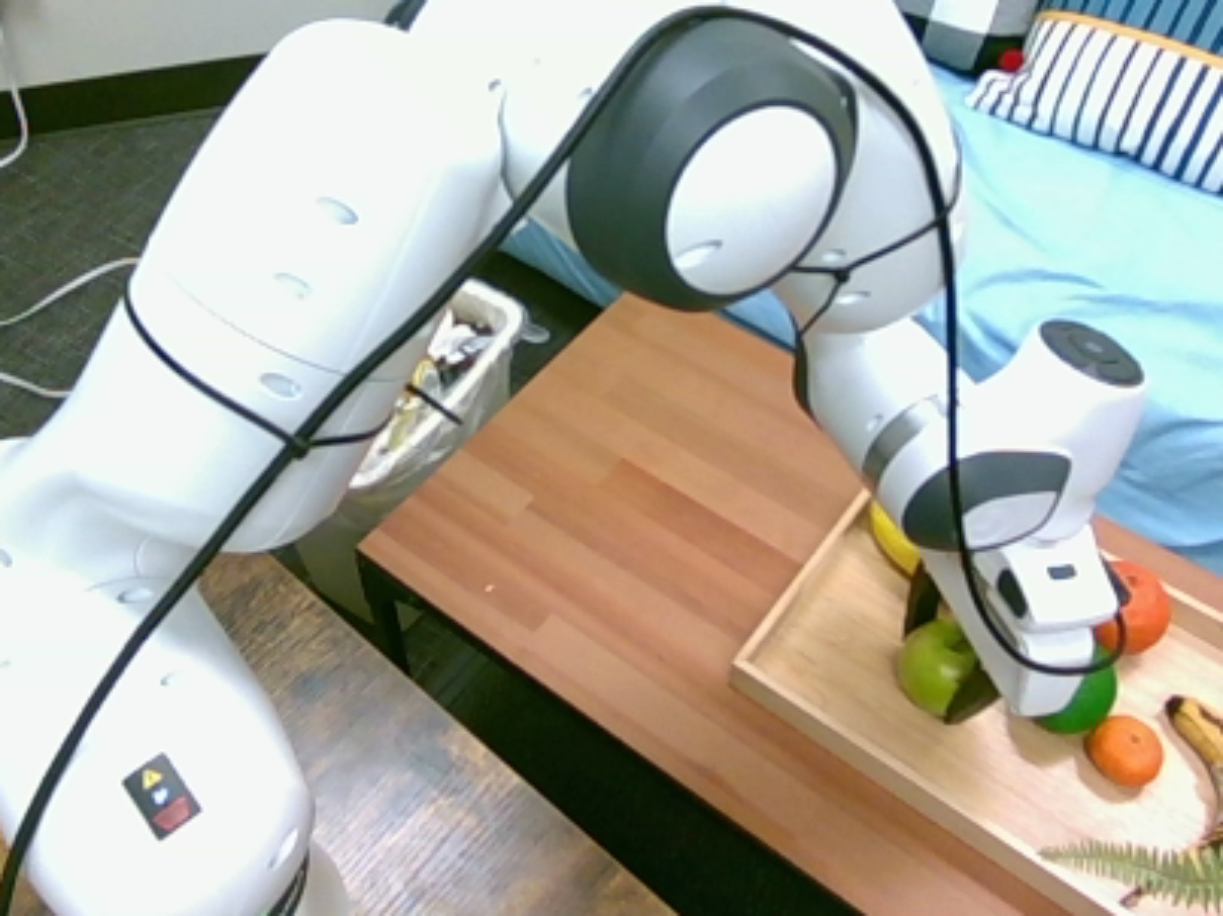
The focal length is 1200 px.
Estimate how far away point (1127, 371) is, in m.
0.714
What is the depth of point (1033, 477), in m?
0.703
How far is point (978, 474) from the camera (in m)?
0.697
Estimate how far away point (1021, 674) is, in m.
0.807
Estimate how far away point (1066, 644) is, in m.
0.779
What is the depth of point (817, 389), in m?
0.785
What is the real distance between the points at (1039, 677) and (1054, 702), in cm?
3.0
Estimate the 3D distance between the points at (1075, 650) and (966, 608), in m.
0.101
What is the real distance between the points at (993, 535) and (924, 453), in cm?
6.8
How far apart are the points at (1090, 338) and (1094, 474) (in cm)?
8.6
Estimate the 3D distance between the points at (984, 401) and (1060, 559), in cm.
14.4
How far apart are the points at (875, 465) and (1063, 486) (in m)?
0.109
